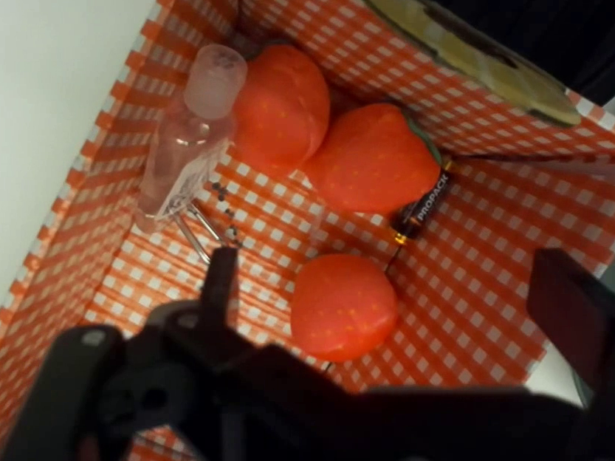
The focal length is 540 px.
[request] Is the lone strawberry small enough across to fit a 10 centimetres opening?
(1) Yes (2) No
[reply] 1
